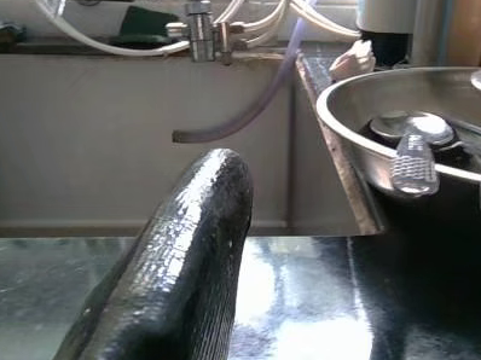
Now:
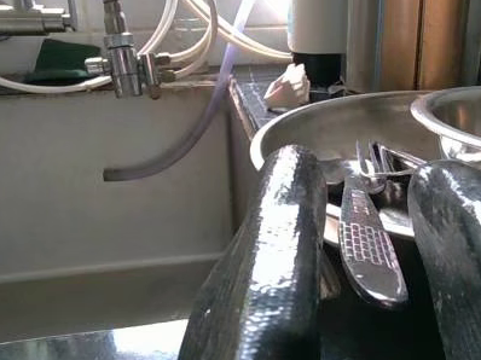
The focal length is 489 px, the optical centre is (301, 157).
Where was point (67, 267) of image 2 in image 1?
[133, 219]
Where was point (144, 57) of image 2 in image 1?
[220, 25]
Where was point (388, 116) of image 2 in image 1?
[451, 90]
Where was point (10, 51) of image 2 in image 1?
[99, 15]
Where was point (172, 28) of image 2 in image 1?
[246, 1]
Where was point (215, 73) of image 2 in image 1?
[283, 47]
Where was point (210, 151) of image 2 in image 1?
[273, 122]
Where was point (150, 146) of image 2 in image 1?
[217, 113]
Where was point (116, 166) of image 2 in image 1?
[184, 129]
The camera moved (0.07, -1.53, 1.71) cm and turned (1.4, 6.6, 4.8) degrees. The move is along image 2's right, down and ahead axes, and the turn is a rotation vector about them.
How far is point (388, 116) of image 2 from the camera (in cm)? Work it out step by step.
In image 1: (451, 90)
Lens distortion: small
With the camera's turn undone = (451, 90) rotated by (-1.4, -6.6, -4.8) degrees = (386, 94)
Parallax in y = 94 - 116 = -22 px
Pixels from centre = 94 - 157 = -63 px
Depth = (focal length * move down - pixels from centre * move ahead) / parallax = (489 * (-1.53) - (-63) * 1.71) / (-22) = (-748.17 - (-107.73)) / (-22) = -640.44 / (-22) = 29.1 cm
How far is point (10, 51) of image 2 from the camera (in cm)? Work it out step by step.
In image 1: (99, 15)
Lens distortion: small
With the camera's turn undone = (99, 15) rotated by (-1.4, -6.6, -4.8) degrees = (20, 41)
Parallax in x = 20 - 10 = 10 px
Pixels from centre = 20 - 301 = -281 px
Depth = (focal length * move right - pixels from centre * move ahead) / parallax = (489 * 0.07 - (-281) * 1.71) / 10 = (34.23 - (-480.51)) / 10 = 514.74 / 10 = 51.5 cm
